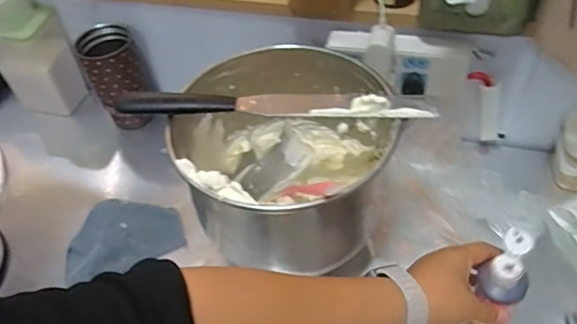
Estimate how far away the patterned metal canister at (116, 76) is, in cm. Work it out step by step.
Endpoints: (93, 26), (143, 126)
Actual span ≈ 17.0 cm
Span in the image = √((143 - 93)² + (126 - 26)²) = 112 px
Focal length ≈ 510 px
Distance = focal length × actual span / span in the image = 510 × 17.0 / 112 = 77.4 cm
